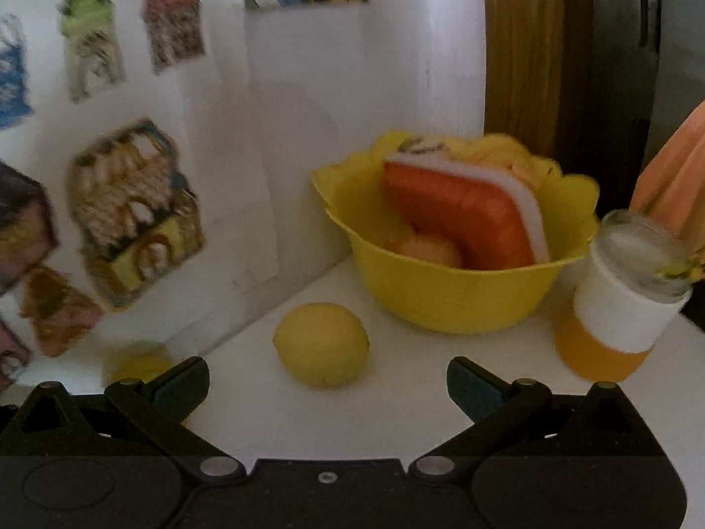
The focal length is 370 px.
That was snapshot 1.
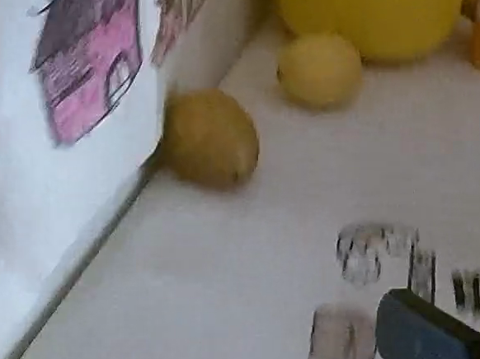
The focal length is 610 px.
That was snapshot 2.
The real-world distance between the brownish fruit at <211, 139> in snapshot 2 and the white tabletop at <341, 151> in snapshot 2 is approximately 10.8 centimeters.
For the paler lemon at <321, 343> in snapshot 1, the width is 5.9 centimeters.
